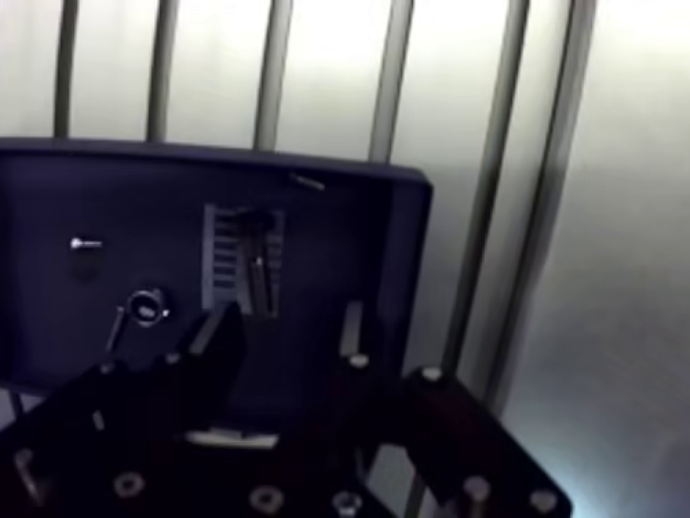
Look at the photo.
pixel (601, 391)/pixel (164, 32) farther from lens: Pixel (601, 391).
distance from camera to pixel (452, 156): 22.3cm.
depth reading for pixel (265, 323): 24.2cm.
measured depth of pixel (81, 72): 20.8cm.
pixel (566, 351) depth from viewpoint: 24.3cm.
